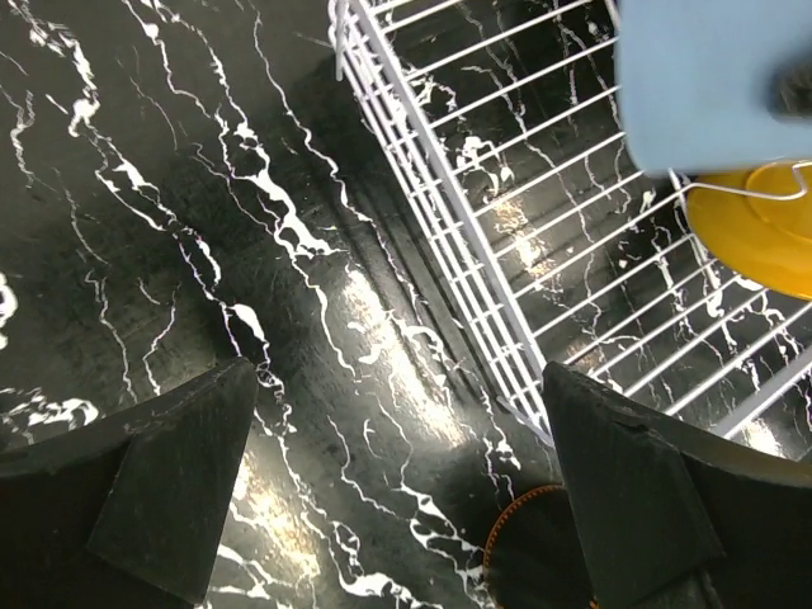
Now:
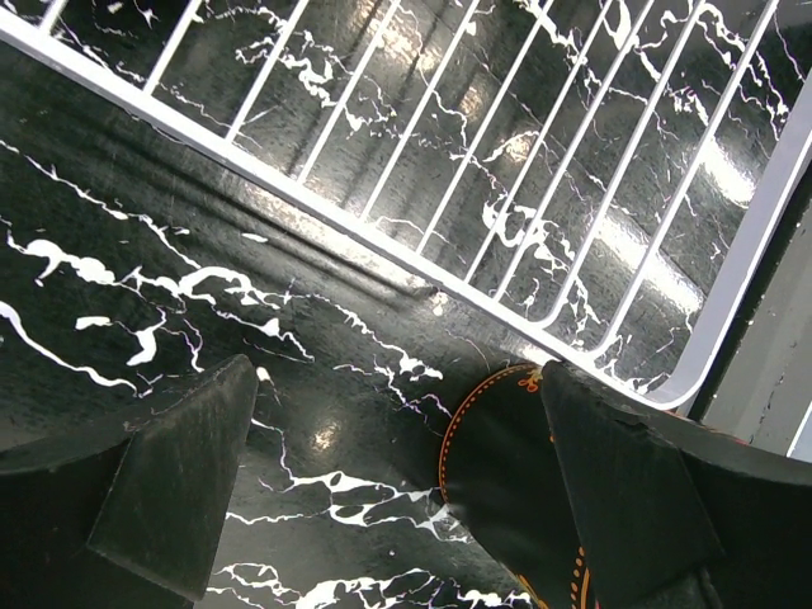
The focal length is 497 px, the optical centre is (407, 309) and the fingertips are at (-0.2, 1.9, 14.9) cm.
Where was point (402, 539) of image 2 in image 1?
[442, 575]
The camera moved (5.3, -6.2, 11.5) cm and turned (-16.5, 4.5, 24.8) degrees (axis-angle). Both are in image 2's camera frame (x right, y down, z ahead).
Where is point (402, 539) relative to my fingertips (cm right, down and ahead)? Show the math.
In image 1: (442, 575)
Lens distortion: small
With the camera's turn undone = (442, 575) rotated by (16.5, -4.5, -24.8) degrees = (471, 388)
Parallax in y = 388 - 539 = -151 px
Pixels from centre = 388 - 309 = 79 px
Depth = (focal length * move down - pixels from centre * move ahead) / parallax = (497 * (-6.2) - 79 * 11.5) / (-151) = (-3081.4 - 908.5) / (-151) = -3989.9 / (-151) = 26.4 cm
Right of the camera ≈ -0.3 cm
Down from the camera ≈ 12.4 cm
From the fingertips = (right, down, depth) - fingertips = (-0.3, 12.4, 26.4) - (-0.2, 1.9, 14.9) = (-0.1, 10.5, 11.5) cm
Is that point where the fingertips would close? no
